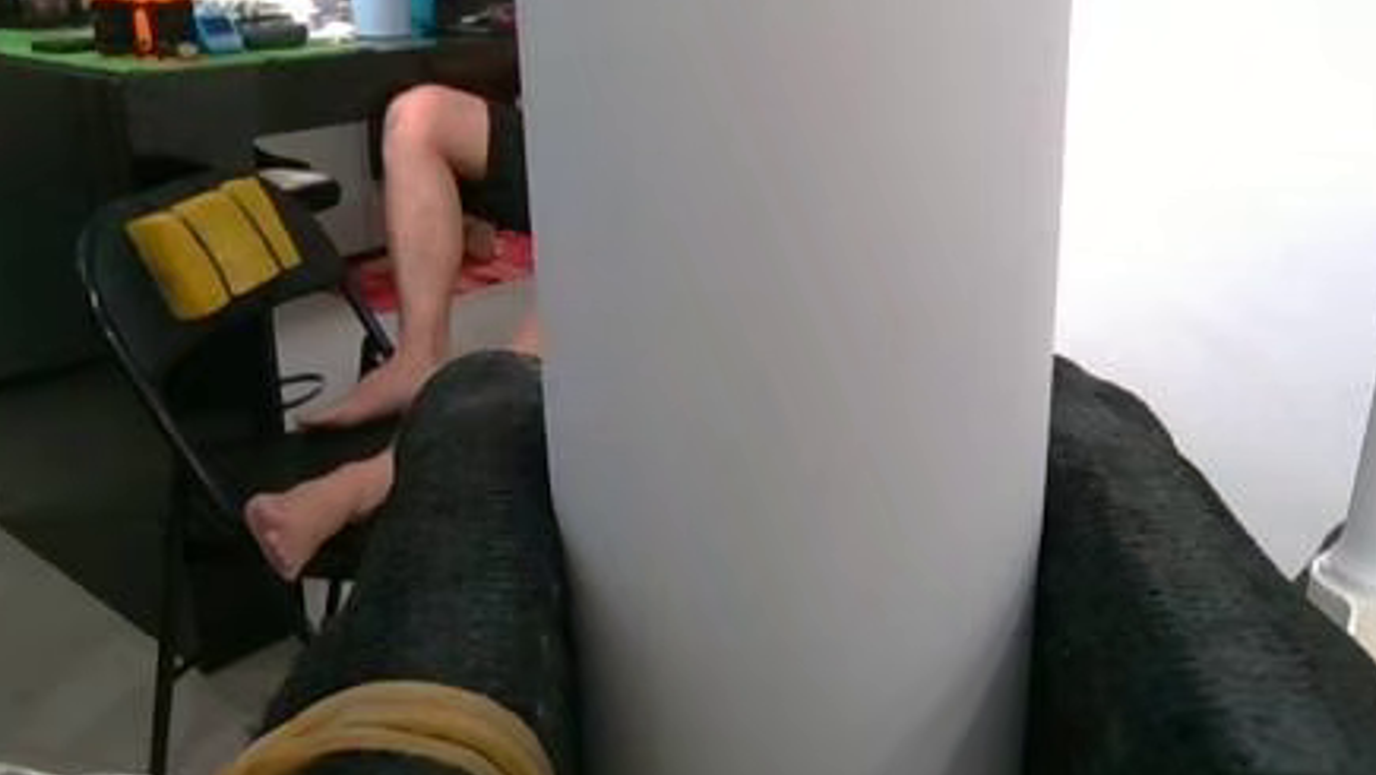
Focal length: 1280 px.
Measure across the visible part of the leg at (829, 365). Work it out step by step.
Actual size ~ 2.8 cm
Edge pixels: (548, 365), (1048, 365)
Size in the image = 1048 - 548 = 500 px
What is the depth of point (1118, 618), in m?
0.07
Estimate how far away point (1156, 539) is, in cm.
7.1
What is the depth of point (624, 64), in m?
0.06
